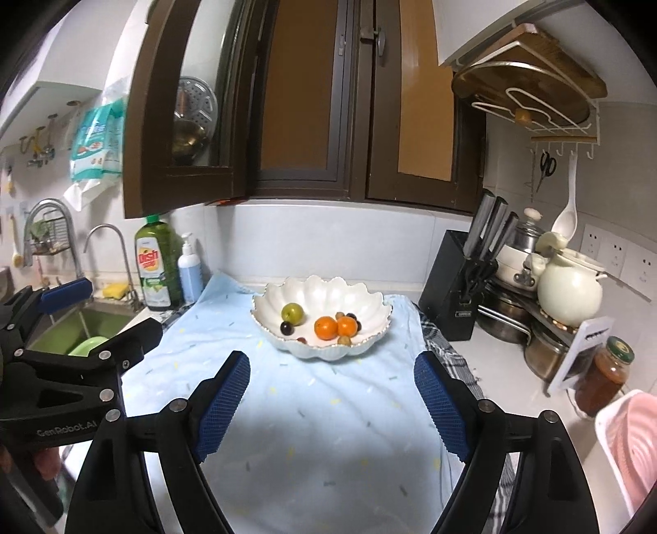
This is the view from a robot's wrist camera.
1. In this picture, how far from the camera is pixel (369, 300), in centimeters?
Around 57.0 cm.
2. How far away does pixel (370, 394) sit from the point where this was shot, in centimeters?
Its depth is about 36.5 cm.
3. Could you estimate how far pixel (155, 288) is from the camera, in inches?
About 20.3 in.
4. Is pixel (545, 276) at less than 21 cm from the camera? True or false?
False
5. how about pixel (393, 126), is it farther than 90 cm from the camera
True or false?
False
